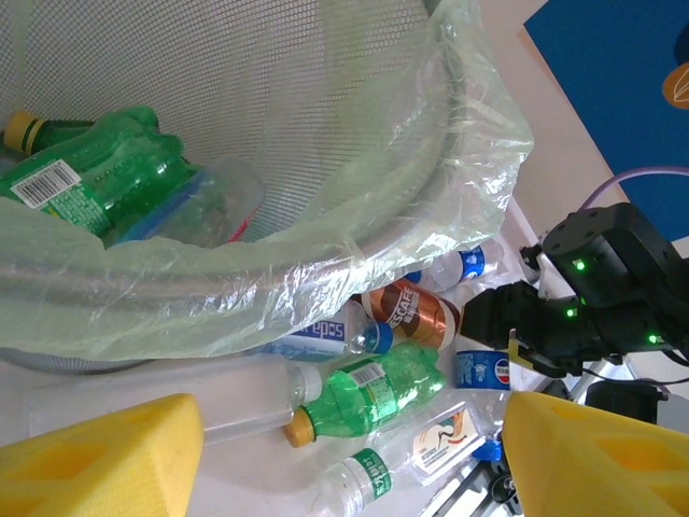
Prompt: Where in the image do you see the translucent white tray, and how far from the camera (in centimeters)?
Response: Translucent white tray not found.

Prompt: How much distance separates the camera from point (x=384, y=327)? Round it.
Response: 42 centimetres.

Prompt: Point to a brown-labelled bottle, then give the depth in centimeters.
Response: (x=404, y=312), 43 centimetres

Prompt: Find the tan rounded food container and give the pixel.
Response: Not visible.

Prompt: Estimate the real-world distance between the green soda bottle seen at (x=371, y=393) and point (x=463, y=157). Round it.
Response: 26 centimetres.

